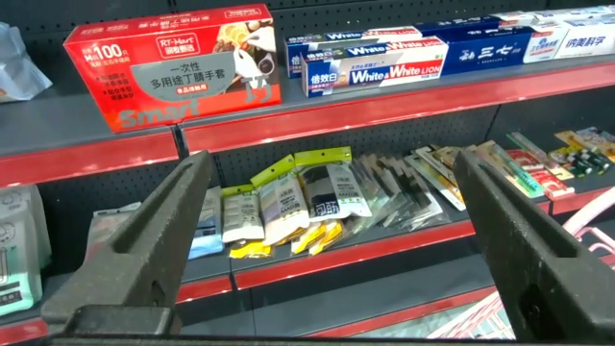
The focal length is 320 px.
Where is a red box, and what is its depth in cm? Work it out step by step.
Location: (171, 67)
Edge pixels: (84, 80), (276, 56)
Size in the image = √((276 - 84)² + (80 - 56)²) = 193 px
Actual size ≈ 22.7 cm
Distance = focal length · actual size / size in the image = 320 · 22.7 / 193 = 37.6 cm
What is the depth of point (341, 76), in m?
0.457
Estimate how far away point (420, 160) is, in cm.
91.7
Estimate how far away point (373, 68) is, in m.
0.461
